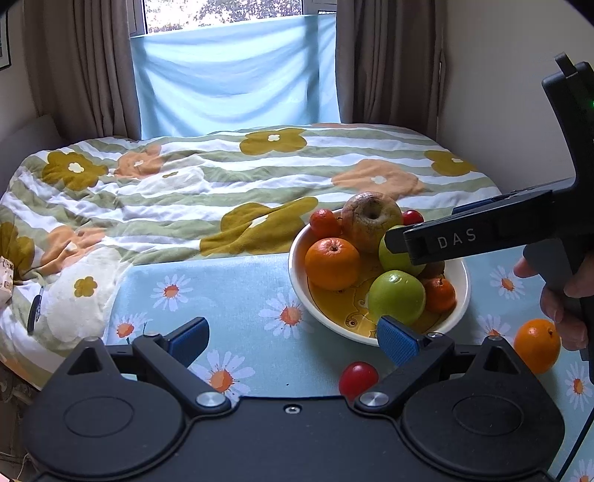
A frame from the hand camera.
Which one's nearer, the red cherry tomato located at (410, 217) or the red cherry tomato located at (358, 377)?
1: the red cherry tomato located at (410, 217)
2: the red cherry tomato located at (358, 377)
2

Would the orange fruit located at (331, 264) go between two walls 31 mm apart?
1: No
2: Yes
1

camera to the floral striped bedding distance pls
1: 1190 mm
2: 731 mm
2

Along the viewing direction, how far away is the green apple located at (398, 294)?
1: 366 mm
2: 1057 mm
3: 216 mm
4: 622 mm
3

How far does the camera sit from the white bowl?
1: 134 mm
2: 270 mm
2

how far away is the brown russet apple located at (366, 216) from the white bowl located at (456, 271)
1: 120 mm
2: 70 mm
1

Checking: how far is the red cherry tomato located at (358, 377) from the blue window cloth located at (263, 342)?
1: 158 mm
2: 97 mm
2

